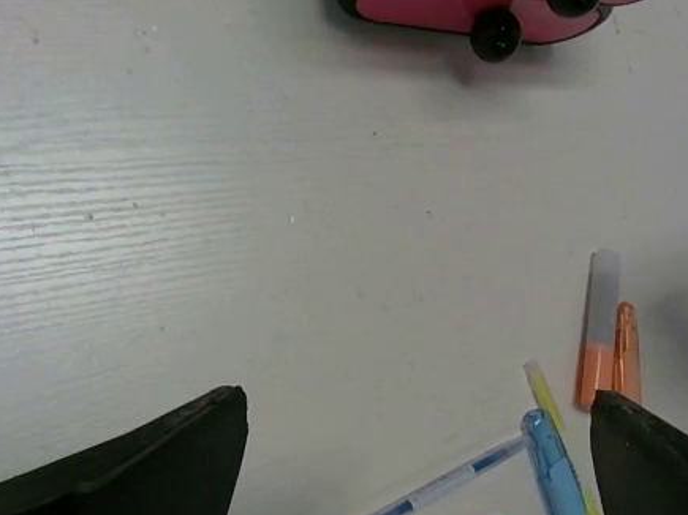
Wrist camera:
**Does the end effector need a leftward or rightward shift to align with the translucent blue marker @ x=489, y=460?**
Measured against the claw, the translucent blue marker @ x=489, y=460 lies right.

**Going 24 centimeters along the direction the fingers point: short of the translucent blue marker @ x=489, y=460 still?**
No

